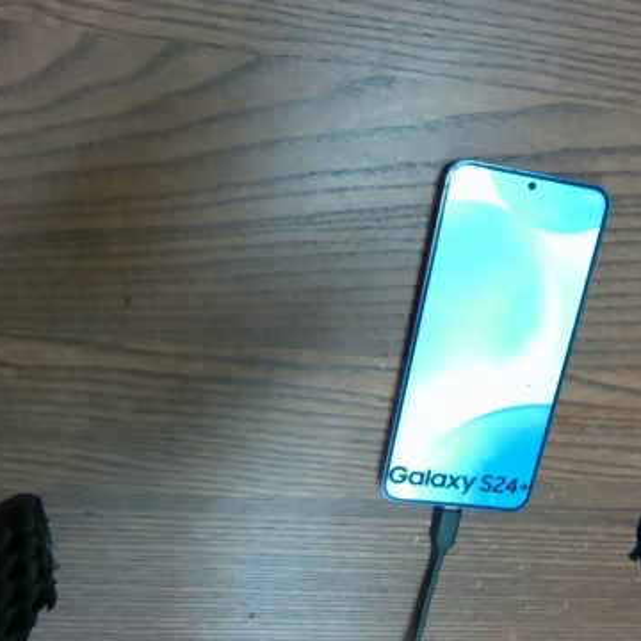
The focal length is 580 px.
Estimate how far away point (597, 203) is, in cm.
24.9
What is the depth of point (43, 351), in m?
0.24
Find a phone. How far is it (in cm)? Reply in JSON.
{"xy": [519, 219], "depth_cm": 24.7}
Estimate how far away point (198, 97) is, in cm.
22.7
